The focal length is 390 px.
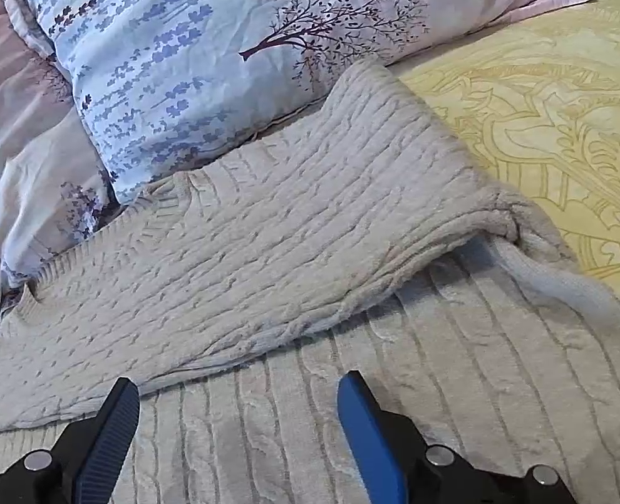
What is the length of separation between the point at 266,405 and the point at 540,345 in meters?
0.098

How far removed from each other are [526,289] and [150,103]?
0.853 feet

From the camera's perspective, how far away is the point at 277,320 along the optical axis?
0.151m

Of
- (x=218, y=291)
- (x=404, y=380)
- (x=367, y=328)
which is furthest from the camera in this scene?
(x=218, y=291)

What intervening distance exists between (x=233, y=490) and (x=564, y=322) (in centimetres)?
12.3

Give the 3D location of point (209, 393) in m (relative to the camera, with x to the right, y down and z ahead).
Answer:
(-0.040, 0.058, 0.147)

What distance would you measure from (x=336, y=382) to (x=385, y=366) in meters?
0.018

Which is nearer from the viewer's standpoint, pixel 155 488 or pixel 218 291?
pixel 155 488

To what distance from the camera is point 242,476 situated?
0.115m

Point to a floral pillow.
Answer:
(215, 21)

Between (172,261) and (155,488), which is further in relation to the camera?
(172,261)

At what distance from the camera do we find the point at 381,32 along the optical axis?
0.786 ft

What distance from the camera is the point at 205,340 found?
16.6 centimetres

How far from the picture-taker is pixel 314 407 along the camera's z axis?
12.5 centimetres

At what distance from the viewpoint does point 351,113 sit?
199 millimetres

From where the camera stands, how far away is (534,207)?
0.111 metres

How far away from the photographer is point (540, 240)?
107 mm

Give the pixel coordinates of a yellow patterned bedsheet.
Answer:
(615, 140)

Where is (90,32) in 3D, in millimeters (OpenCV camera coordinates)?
(-163, -181, 234)
